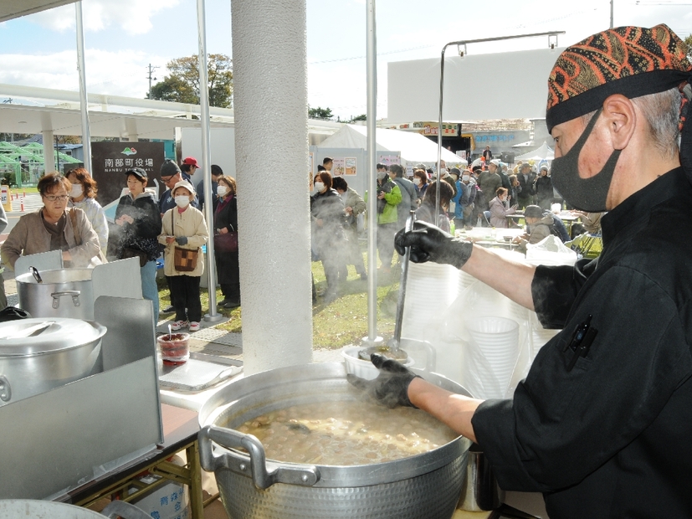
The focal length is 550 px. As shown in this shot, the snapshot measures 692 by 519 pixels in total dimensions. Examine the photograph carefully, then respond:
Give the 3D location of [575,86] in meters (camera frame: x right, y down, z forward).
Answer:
(0.48, -0.36, 1.16)

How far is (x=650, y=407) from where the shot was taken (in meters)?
0.98

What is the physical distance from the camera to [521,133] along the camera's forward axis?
142 ft

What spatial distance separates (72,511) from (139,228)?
5297 mm

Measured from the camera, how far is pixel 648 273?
38.2 inches

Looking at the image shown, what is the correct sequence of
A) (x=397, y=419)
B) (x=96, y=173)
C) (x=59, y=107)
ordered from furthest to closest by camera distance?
(x=59, y=107), (x=96, y=173), (x=397, y=419)

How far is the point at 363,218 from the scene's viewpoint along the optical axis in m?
9.72

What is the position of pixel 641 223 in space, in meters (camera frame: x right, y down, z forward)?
(0.58, -0.07, 1.09)

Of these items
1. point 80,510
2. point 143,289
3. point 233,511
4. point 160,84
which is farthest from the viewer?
point 160,84

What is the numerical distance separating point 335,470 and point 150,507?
3.35 feet

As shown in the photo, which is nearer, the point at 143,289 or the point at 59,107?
the point at 143,289

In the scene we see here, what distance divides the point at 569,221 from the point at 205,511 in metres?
9.10

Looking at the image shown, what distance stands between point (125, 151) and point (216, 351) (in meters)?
4.43

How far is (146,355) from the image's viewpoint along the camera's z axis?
1852 mm

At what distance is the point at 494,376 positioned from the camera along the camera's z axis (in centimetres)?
244

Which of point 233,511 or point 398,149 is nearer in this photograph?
point 233,511

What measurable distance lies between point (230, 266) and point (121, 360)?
5803 millimetres

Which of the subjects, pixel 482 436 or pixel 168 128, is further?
pixel 168 128

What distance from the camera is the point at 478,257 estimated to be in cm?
186

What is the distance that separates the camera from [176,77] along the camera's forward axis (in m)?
40.8

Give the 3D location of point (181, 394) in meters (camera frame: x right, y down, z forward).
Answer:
(-0.69, 0.56, 2.31)

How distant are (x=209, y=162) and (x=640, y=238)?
19.2 ft

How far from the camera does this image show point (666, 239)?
3.30 feet
